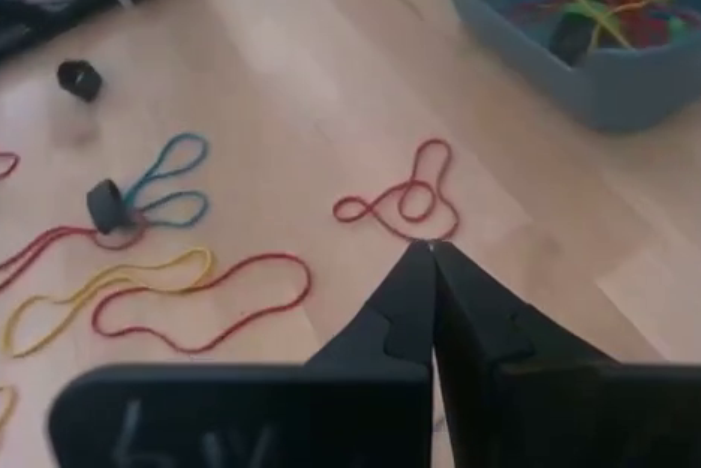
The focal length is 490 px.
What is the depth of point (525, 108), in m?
0.324
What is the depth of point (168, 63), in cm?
45.3
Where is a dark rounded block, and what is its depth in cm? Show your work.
Pixel: (80, 80)
Edges: (59, 66), (99, 89)
Size in pixels = sqrt((99 - 59)^2 + (89 - 66)^2) = 46 px
Actual size: about 4.3 cm
Depth = focal length * actual size / size in pixels = 490 * 4.3 / 46 = 45.8 cm
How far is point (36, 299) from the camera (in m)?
0.330
